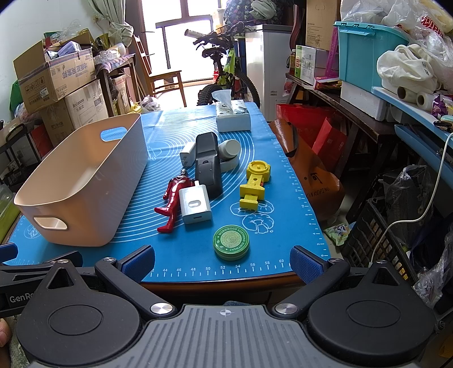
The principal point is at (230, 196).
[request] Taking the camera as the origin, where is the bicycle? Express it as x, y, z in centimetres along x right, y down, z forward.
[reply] (0.1, -78.9, 114.0)
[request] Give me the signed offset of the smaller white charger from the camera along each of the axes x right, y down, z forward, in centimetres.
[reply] (-8.2, -9.3, 43.4)
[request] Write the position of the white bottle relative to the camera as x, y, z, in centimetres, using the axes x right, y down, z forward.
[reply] (0.6, -9.9, 40.3)
